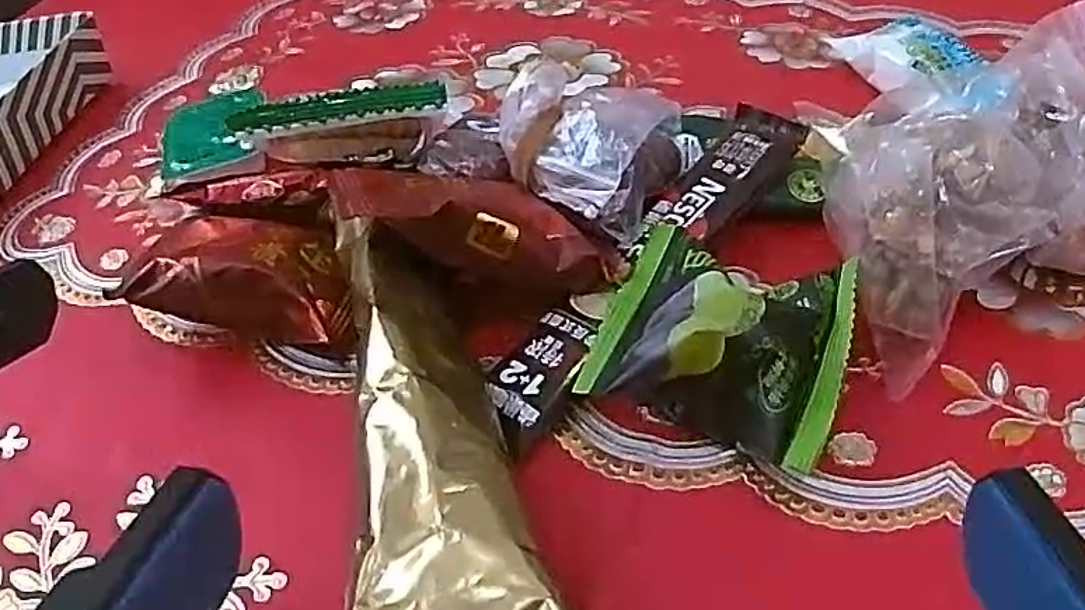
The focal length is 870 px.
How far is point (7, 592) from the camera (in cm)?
17.2
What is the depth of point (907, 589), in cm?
17.2
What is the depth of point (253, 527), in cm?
19.3
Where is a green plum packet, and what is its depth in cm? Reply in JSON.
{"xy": [738, 359], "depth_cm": 19.8}
